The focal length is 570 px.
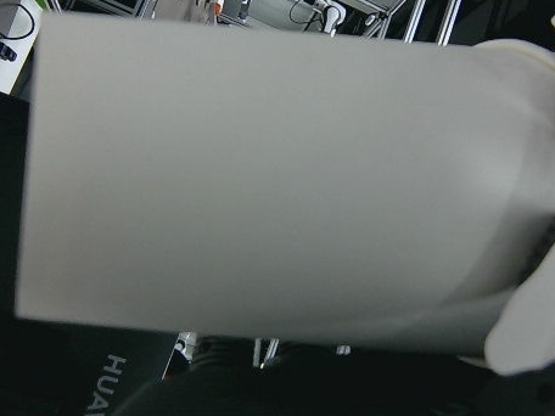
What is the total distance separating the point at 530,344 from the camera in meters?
0.077

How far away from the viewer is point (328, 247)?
92 mm

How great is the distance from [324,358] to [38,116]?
0.062 metres

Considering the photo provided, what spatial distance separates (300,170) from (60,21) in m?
0.047

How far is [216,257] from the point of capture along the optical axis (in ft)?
0.303

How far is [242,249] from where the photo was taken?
9.2 cm

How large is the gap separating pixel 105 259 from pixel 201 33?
4.1cm

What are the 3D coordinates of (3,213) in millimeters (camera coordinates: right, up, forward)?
(-277, -5, 595)

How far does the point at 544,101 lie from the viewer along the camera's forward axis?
0.311ft

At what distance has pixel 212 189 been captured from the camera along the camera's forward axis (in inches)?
3.50

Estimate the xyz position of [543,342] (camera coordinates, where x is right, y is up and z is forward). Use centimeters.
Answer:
(3.6, -1.8, 7.5)

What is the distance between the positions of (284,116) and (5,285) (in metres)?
0.568

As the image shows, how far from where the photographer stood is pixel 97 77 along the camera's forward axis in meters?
0.092

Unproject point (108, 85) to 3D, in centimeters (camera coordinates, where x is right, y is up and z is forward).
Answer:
(-2.6, 1.9, 9.1)

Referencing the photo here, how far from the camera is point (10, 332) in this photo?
574 mm

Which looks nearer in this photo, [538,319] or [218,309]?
[538,319]

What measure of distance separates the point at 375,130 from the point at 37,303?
65 millimetres

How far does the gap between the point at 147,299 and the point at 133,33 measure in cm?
4.5

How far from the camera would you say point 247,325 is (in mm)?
102
